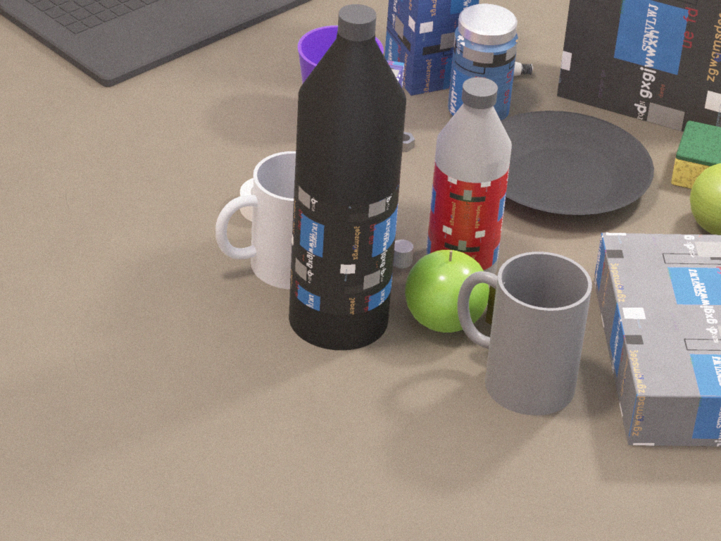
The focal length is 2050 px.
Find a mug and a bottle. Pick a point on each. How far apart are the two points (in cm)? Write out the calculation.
Mug: pixel (531, 334), depth ≈ 167.0 cm
Bottle: pixel (470, 178), depth ≈ 178.2 cm
Difference in the image plane ≈ 13.9 cm
Depth difference = 178.2 − 167.0 = 11.2 cm
Straight-line distance = √(difference in the image plane² + depth difference²) = √(13.9² + 11.2²) = 17.9 cm
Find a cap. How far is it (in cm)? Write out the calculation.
Pixel: (403, 253)
Edge pixels: (402, 268), (404, 240)
Apparent size = √((404 − 402)² + (268 − 240)²) = 28 px
Real size ≈ 2.5 cm
Depth = focal length × real size / apparent size = 2050 × 2.5 / 28 = 183.0 cm
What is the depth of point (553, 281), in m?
1.727
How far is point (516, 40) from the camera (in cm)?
201.5
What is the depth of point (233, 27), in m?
2.162
